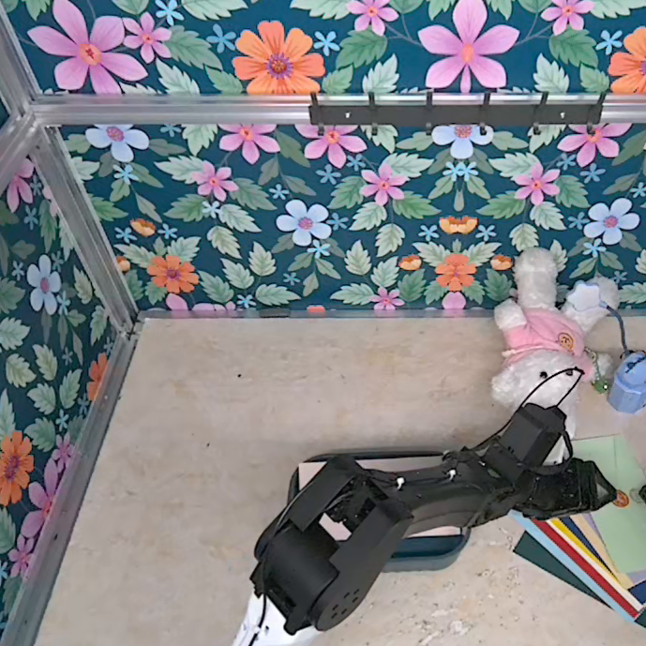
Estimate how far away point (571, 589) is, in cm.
91.6
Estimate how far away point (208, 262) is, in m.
1.17
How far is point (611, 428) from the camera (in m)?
1.07
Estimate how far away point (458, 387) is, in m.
1.12
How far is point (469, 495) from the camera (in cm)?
71.5
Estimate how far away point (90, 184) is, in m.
1.06
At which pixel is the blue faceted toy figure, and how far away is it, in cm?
(636, 371), 103.2 cm
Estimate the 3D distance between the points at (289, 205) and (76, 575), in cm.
62.1
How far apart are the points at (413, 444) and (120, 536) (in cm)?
43.8
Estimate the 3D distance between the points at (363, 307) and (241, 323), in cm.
22.5
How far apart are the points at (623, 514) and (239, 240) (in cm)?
74.3
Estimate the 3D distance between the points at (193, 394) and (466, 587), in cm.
54.0
